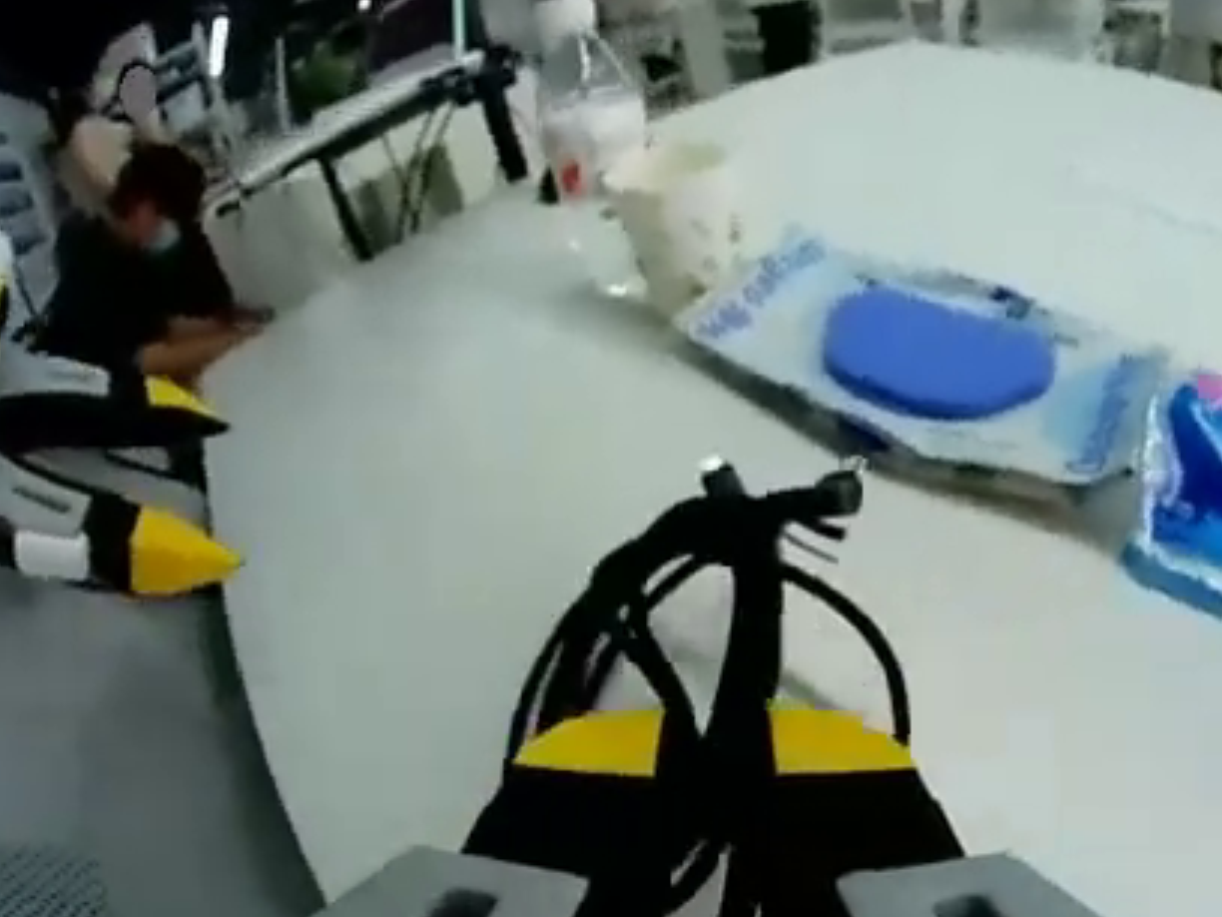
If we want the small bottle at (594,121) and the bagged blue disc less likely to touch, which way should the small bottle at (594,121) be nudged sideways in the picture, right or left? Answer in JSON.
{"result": "left"}
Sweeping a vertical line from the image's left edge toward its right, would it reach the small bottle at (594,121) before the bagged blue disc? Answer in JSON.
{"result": "yes"}
